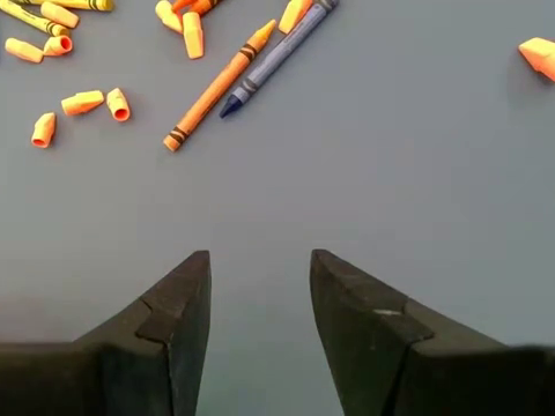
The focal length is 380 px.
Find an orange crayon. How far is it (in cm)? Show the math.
Location: (256, 44)
Opposite edges: (167, 148), (274, 20)
Apparent span = √((274 - 167)² + (148 - 20)²) = 167 px
Actual span ≈ 9.4 cm
Depth = focal length · actual span / apparent span = 380 · 9.4 / 167 = 21.4 cm
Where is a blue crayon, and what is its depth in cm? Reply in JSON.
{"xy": [241, 96], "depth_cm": 20.4}
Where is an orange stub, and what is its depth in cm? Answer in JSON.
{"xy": [550, 61], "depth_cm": 16.5}
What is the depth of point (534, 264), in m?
0.16
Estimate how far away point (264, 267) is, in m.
0.19
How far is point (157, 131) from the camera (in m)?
0.22
